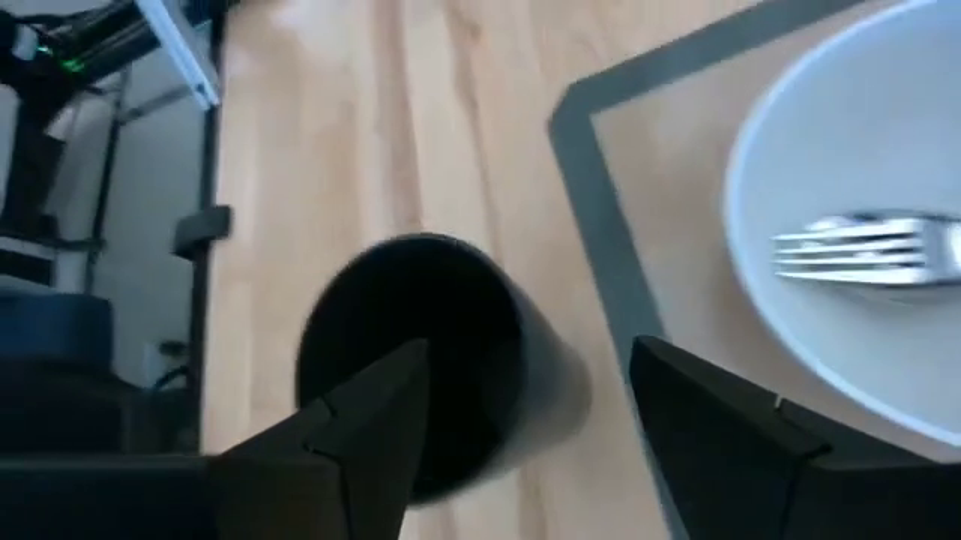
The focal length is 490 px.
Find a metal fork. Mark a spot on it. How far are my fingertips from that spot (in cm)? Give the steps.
Where the fingertips would meet: at (530, 355), depth ≈ 10.9 cm
Metal fork: at (895, 248), depth ≈ 18.4 cm
Forward = object depth − fingertip depth = 18.4 − 10.9 = 7.5 cm
Right of the fingertips ≈ 14.7 cm
Down from the fingertips ≈ -2.8 cm
Straight-line distance = √(forward² + right² + down²) = √(7.5² + 14.7² + (-2.8)²) = 16.7 cm
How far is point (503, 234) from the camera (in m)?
0.274
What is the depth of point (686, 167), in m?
0.245
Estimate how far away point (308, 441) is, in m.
0.061
